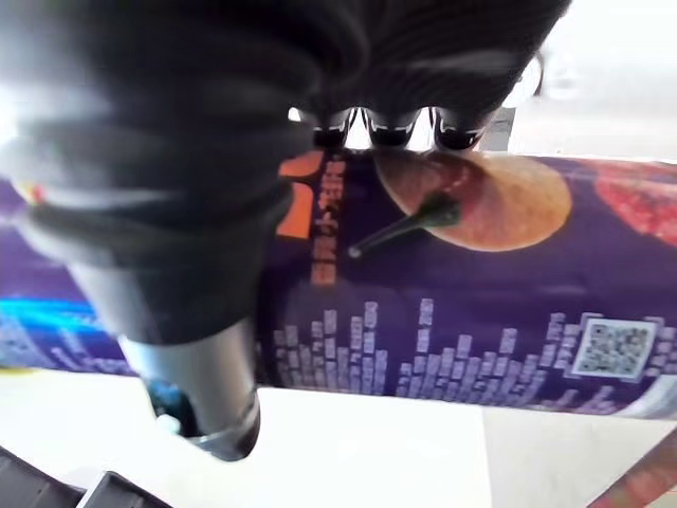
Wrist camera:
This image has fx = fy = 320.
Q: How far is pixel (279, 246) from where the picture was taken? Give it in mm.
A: Roughly 79mm from the viewpoint.
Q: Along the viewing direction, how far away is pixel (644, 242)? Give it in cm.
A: Estimated at 7.6cm.
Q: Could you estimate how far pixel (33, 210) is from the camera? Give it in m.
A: 0.049m from the camera.
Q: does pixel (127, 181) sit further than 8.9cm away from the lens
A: No.
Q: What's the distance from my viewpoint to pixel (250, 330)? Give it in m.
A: Roughly 0.072m.
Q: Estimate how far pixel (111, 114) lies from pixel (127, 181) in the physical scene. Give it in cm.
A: I get 0.9cm.
